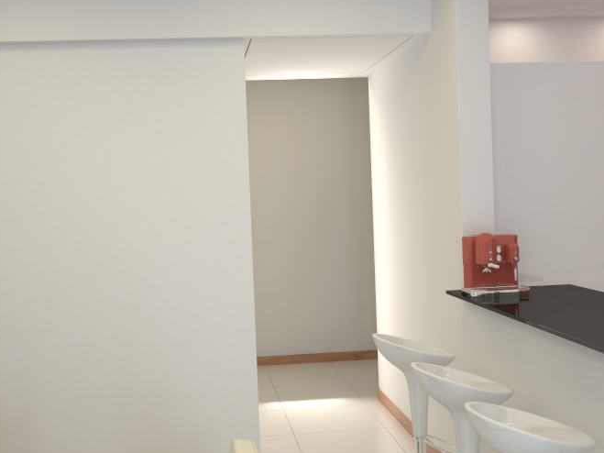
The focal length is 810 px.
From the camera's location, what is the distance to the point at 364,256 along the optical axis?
28.5 ft

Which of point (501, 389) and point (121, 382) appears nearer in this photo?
point (501, 389)

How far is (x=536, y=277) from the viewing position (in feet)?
16.1

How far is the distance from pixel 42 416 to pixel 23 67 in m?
2.13

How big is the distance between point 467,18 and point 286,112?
13.3ft

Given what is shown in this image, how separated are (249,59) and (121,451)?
9.16 feet

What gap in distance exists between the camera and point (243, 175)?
5043mm

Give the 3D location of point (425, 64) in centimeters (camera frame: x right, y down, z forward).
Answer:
(79, -104, 523)

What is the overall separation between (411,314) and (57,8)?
10.3ft

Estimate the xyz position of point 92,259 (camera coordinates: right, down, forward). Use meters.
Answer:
(-1.29, 0.21, 4.94)

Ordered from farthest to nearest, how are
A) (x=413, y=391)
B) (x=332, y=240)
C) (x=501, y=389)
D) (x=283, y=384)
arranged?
(x=332, y=240) > (x=283, y=384) > (x=413, y=391) > (x=501, y=389)

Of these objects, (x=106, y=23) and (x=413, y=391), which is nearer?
(x=413, y=391)

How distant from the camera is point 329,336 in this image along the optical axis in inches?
341

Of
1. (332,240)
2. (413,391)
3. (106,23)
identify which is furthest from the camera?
(332,240)

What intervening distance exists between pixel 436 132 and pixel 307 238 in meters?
3.68

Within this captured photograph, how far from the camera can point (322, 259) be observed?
8615 mm

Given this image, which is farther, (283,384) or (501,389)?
(283,384)

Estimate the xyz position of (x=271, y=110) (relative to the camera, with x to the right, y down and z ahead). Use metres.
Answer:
(-0.32, -1.21, 8.49)

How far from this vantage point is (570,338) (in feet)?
10.3

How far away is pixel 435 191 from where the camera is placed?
5134 mm

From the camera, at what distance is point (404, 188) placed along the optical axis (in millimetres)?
5885

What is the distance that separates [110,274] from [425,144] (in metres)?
2.18

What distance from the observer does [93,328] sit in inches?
195
